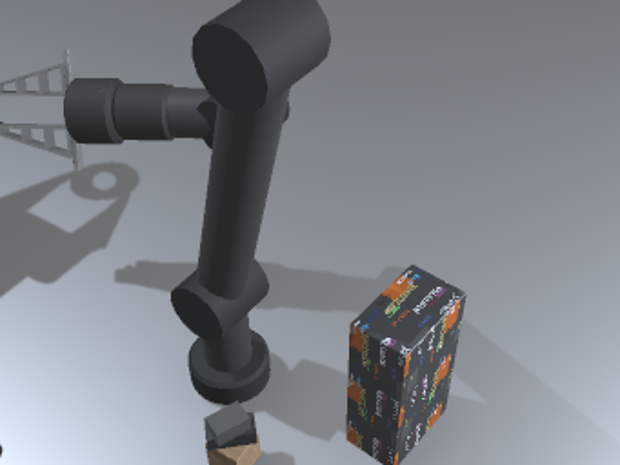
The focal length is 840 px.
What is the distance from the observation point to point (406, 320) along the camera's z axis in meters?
0.69

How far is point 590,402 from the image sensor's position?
83.8cm

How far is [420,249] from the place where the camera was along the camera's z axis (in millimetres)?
1004

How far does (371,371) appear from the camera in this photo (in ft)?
2.33

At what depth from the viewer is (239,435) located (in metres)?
0.75

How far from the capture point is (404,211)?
41.54 inches

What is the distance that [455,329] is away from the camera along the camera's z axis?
737 mm

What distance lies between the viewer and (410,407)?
73.3cm

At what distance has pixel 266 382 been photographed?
0.85 meters
